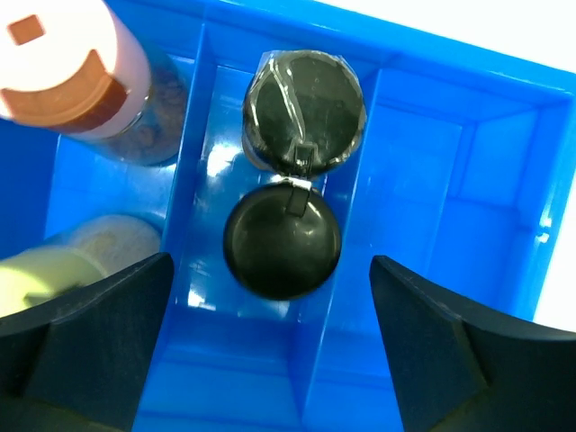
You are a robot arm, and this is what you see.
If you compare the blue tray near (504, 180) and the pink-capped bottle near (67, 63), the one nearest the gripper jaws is the pink-capped bottle.
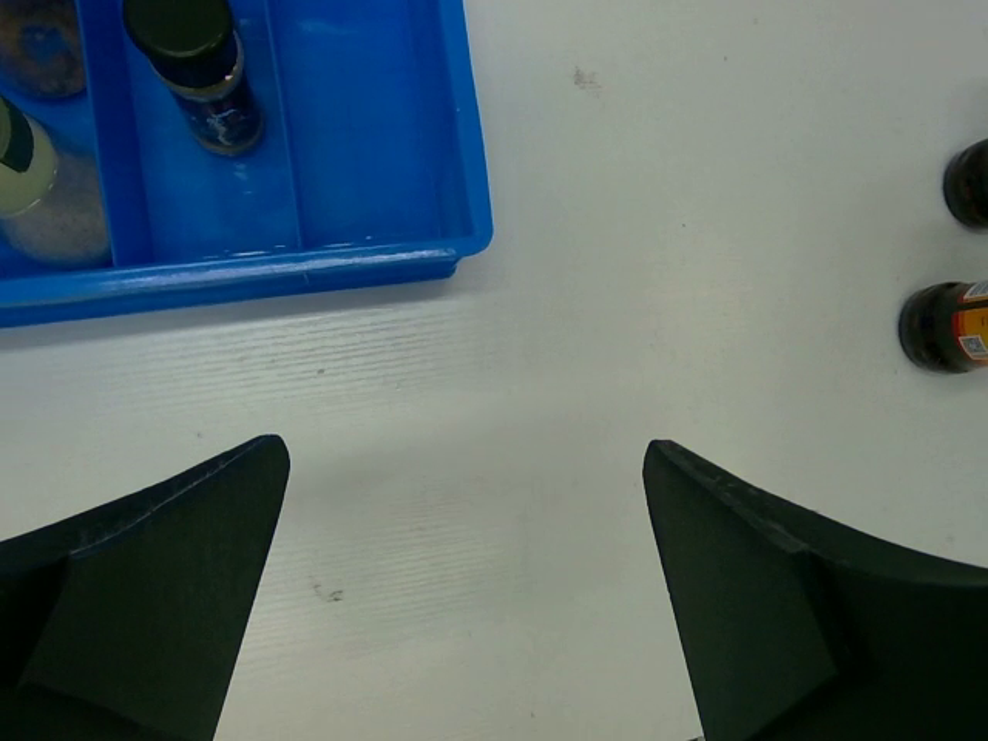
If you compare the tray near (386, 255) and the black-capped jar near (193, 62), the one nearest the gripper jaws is the tray.
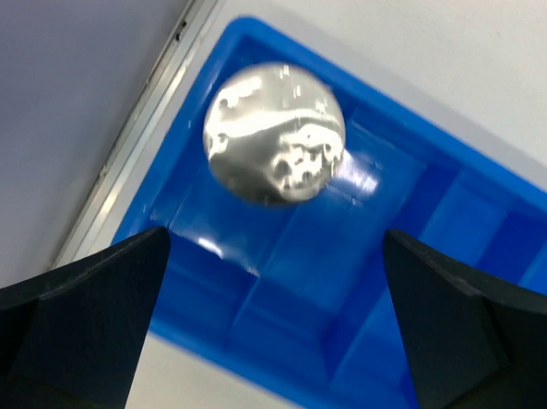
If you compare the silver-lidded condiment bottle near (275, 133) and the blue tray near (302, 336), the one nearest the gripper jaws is the silver-lidded condiment bottle.
